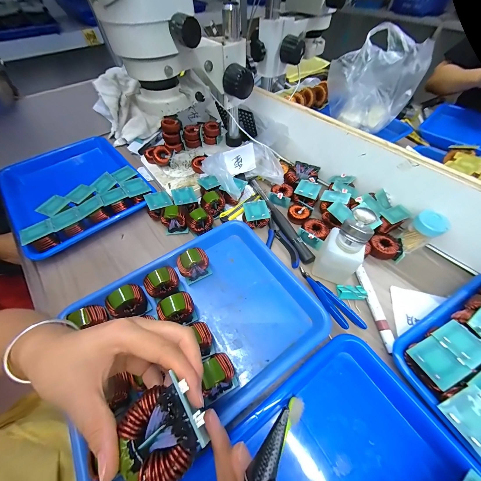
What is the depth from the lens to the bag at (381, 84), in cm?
52.8
